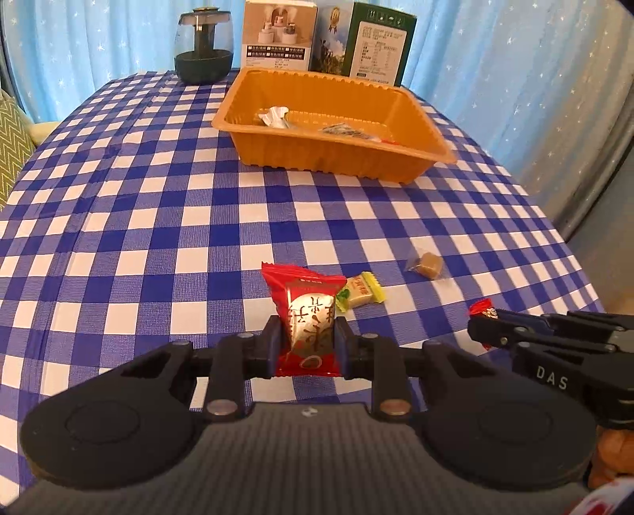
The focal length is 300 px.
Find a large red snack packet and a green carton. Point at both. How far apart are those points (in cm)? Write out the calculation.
Large red snack packet: at (302, 294), depth ≈ 14.9 cm
Green carton: at (359, 40), depth ≈ 40.4 cm
Difference in the image plane ≈ 39.0 cm
Depth difference = 40.4 − 14.9 = 25.5 cm
Straight-line distance = √(difference in the image plane² + depth difference²) = √(39.0² + 25.5²) = 46.6 cm
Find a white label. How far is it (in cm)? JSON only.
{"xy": [379, 45], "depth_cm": 41.6}
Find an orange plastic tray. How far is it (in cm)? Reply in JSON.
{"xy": [317, 101], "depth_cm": 42.7}
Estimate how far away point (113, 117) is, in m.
0.39
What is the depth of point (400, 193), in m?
0.34
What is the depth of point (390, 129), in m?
0.44
